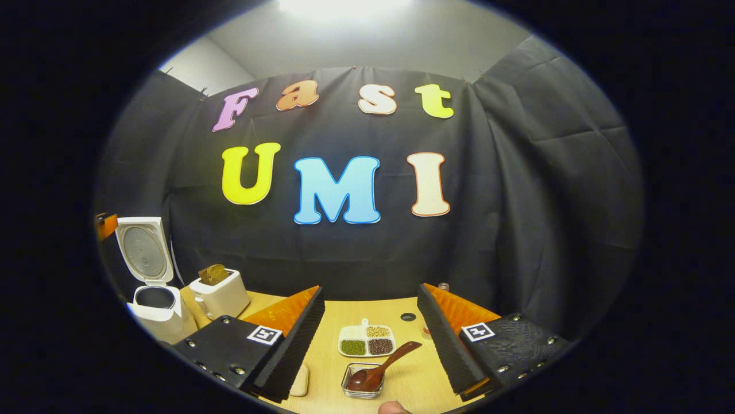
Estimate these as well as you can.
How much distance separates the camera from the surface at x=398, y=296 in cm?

71.0 cm

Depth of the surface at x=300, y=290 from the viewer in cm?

68.8 cm

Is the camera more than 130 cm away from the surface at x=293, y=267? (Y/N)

N

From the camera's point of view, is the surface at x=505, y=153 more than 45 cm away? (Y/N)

Y

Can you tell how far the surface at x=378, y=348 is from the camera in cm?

35.5 cm

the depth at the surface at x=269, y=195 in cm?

68.2 cm

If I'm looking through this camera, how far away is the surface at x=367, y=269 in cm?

70.6 cm

